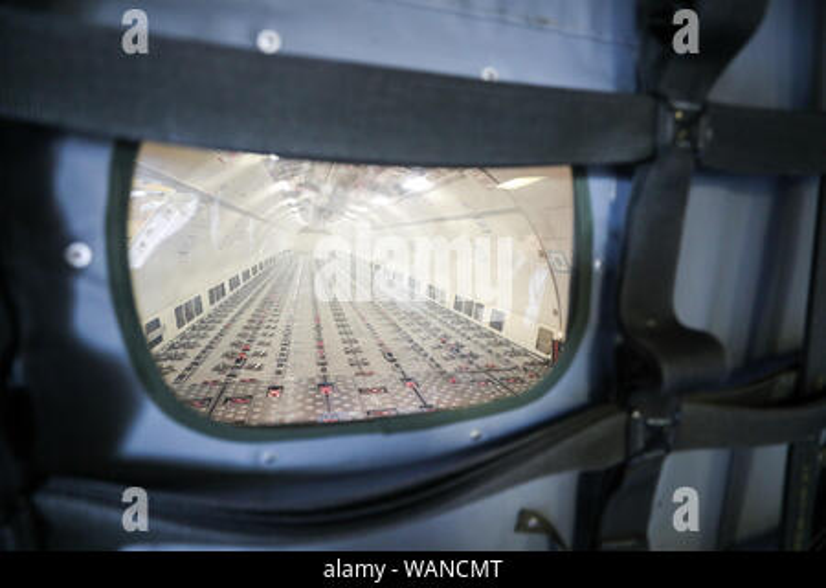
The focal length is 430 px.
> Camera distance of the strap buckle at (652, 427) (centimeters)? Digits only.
37.8
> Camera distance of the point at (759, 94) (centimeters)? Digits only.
41.7
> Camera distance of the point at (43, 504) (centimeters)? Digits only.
30.3
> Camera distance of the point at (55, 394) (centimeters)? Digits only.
31.6
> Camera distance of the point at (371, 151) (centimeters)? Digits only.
31.8
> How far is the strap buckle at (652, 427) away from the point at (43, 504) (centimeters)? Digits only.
48.3
